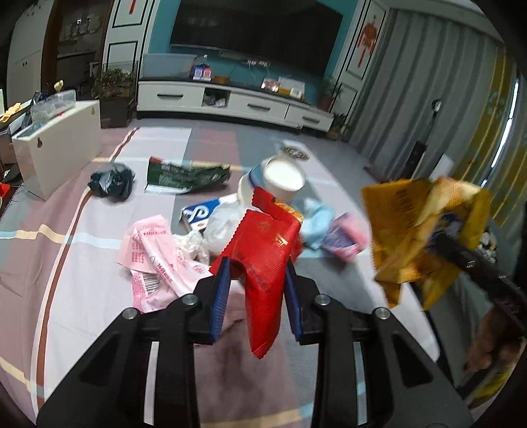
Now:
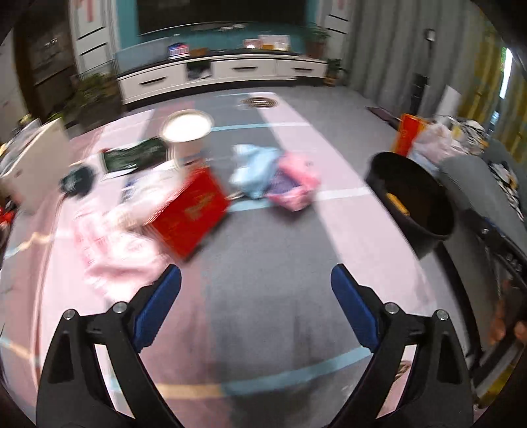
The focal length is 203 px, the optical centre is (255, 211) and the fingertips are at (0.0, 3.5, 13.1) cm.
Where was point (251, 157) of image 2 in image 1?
[316, 211]
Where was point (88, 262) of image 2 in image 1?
[142, 286]
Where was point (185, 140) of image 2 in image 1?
[289, 189]
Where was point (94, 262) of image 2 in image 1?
[164, 290]
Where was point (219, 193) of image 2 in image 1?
[299, 240]
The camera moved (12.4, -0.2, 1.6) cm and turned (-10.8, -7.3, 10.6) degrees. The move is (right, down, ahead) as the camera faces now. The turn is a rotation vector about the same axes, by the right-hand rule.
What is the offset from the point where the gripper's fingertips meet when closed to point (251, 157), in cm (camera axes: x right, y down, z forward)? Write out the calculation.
Same point in image 1: (316, 211)
Lens distortion: small
Corrected for the turn = (316, 211) rotated by (10.8, 7.3, -10.6) degrees = (342, 157)
Shift in x = 342 - 251 = 91 px
Pixels from centre = 342 - 255 = 87 px
Depth = (focal length * move right - pixels from centre * move ahead) / shift = (203 * 12.4 - 87 * 1.6) / 91 = (2517.2 - 139.2) / 91 = 2378 / 91 = 26.1 cm
Right of the camera ≈ -0.5 cm
Down from the camera ≈ -7.2 cm
Offset = (right, down, depth) - fingertips = (-0.5, -7.2, 26.1) - (0.0, 3.5, 13.1) = (-0.5, -10.7, 13.0) cm
Between the fingers? no
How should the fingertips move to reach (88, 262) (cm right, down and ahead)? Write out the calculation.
Same point in image 1: (142, 286)
Lens distortion: too large to triangulate
Estimated depth ≈ 17.5 cm
Right of the camera ≈ -19.9 cm
Down from the camera ≈ 6.0 cm
Offset = (right, down, depth) - fingertips = (-19.9, 6.0, 17.5) - (0.0, 3.5, 13.1) = (-19.9, 2.5, 4.4) cm
Between the fingers? no
